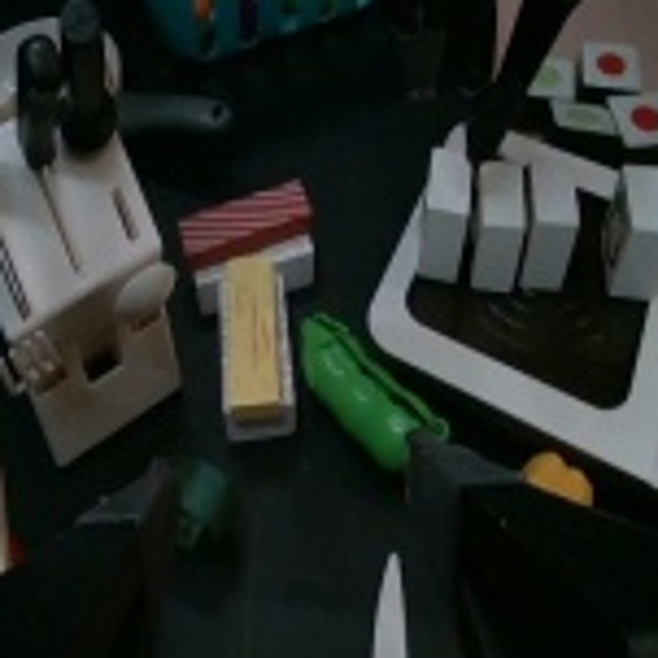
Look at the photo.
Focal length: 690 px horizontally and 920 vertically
viewer distance to the knife block at pixel (63, 224): 24.4cm
the spot at pixel (198, 359) observed depth: 33.0cm
sensor-to-spot at pixel (634, 233) distance: 30.1cm
far object the spot at pixel (237, 84) vs the spot at pixel (41, 250): The spot at pixel (237, 84)
the spot at pixel (41, 250) ↔ the knife block at pixel (63, 224) distance: 1.1cm
est. distance the spot at pixel (198, 359) to the spot at pixel (237, 84): 16.3cm
depth to the spot at pixel (333, 76): 43.7cm
distance the spot at pixel (32, 220) to the spot at pixel (333, 76): 24.1cm
